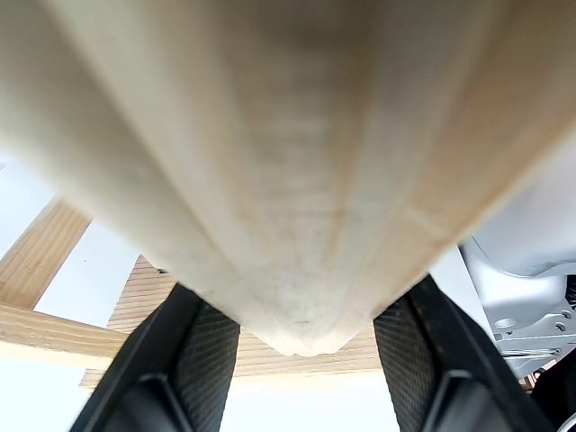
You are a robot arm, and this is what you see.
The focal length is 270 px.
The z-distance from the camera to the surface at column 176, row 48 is 3.8 cm.
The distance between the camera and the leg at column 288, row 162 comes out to 4.5 cm.
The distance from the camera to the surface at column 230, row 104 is 4.1 cm.
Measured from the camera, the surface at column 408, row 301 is 6.4 cm away.
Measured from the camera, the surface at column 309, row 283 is 6.2 cm away.
